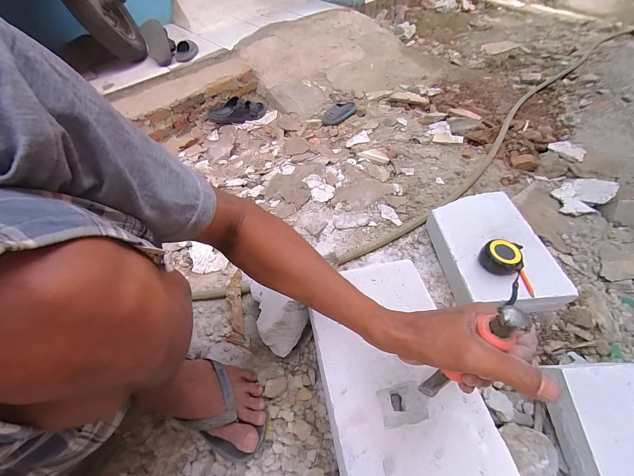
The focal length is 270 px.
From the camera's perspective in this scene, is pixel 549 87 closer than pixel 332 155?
No

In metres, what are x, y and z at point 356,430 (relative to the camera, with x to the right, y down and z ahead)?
(0.050, 0.244, 0.341)

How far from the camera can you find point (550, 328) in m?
0.538

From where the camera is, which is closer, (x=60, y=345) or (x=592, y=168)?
(x=60, y=345)

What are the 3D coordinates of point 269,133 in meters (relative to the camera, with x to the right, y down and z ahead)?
(-0.205, -0.447, 1.152)

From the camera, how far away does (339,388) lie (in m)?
0.369

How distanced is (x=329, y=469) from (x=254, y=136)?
112.3cm

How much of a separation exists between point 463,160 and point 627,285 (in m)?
0.518

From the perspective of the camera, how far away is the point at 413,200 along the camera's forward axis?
796 millimetres

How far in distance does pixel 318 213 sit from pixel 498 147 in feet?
2.204

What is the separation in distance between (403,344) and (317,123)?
108.7cm

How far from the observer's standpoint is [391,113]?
121.2 centimetres

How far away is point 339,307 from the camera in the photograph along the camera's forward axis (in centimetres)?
29.5

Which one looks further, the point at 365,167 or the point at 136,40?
the point at 136,40

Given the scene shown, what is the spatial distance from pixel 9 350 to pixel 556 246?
943 mm

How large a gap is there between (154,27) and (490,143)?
1.449 metres

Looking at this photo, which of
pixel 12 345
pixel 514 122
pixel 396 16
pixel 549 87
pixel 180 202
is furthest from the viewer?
pixel 396 16

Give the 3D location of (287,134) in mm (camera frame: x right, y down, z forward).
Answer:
(-128, -444, 1154)

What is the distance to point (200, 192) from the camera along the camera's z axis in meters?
0.274

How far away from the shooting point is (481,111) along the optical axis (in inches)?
43.87

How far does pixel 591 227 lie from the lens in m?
0.698

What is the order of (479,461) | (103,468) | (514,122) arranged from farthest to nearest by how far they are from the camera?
1. (514,122)
2. (103,468)
3. (479,461)

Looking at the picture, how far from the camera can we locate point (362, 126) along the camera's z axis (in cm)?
111.3
